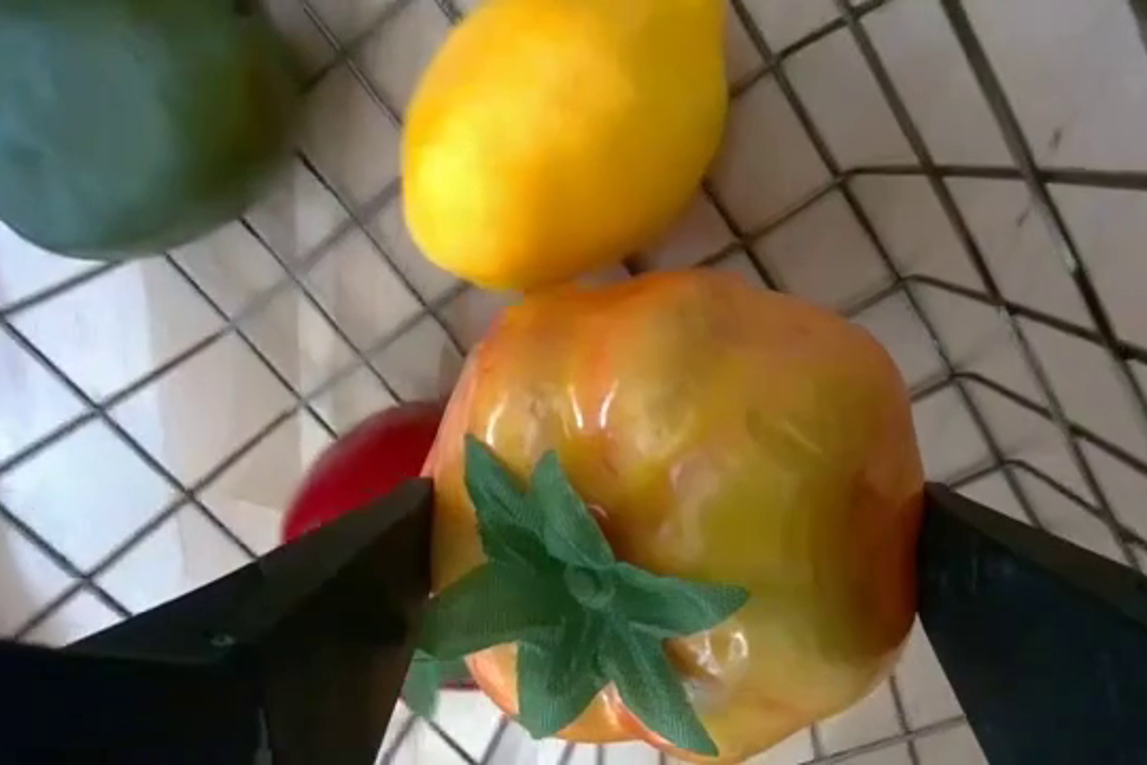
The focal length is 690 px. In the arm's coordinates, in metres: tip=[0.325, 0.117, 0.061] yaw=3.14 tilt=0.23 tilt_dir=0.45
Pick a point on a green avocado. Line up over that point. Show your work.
Green avocado: at (100, 107)
Going straight down, the gripper lands at: (679, 508)
Error right in the picture: about -0.118 m
Error up in the picture: about 0.057 m
Picture right, in the arm's axes = (cos(yaw), sin(yaw)) = (cos(3.14), sin(3.14)) = (-1.000, 0.002)
Picture up, in the arm's axes = (-sin(yaw), cos(yaw)) = (-0.002, -1.000)
Move = error right * picture right + error up * picture up = -0.118 * (-1.000, 0.002) + 0.057 * (-0.002, -1.000) = (0.118, -0.057) m
Goal = tip + move = (0.325, 0.117) + (0.118, -0.057) = (0.443, 0.060) m
Length of the move = sqrt(0.118^2 + (-0.057)^2) = 0.131 m
Lined up before moving (within 0.02 m)? 0.131 >= 0.02, so no
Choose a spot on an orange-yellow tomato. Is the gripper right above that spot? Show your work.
Orange-yellow tomato: at (674, 470)
Going straight down, the gripper lands at: (679, 508)
Error right in the picture: about 0.001 m
Error up in the picture: about 0.019 m
Picture right, in the arm's axes = (cos(yaw), sin(yaw)) = (cos(3.14), sin(3.14)) = (-1.000, 0.002)
Picture up, in the arm's axes = (-sin(yaw), cos(yaw)) = (-0.002, -1.000)
Move = error right * picture right + error up * picture up = 0.001 * (-1.000, 0.002) + 0.019 * (-0.002, -1.000) = (-0.001, -0.019) m
Goal = tip + move = (0.325, 0.117) + (-0.001, -0.019) = (0.324, 0.098) m
Length of the move = sqrt((-0.001)^2 + (-0.019)^2) = 0.019 m
Lined up (within 0.02 m)? 0.019 < 0.02, so yes
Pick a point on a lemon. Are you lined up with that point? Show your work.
Lemon: at (557, 128)
Going straight down, the gripper lands at: (679, 508)
Error right in the picture: about -0.027 m
Error up in the picture: about 0.054 m
Picture right, in the arm's axes = (cos(yaw), sin(yaw)) = (cos(3.14), sin(3.14)) = (-1.000, 0.002)
Picture up, in the arm's axes = (-sin(yaw), cos(yaw)) = (-0.002, -1.000)
Move = error right * picture right + error up * picture up = -0.027 * (-1.000, 0.002) + 0.054 * (-0.002, -1.000) = (0.027, -0.054) m
Goal = tip + move = (0.325, 0.117) + (0.027, -0.054) = (0.352, 0.063) m
Length of the move = sqrt(0.027^2 + (-0.054)^2) = 0.060 m
Lined up (within 0.02 m)? 0.060 >= 0.02, so no
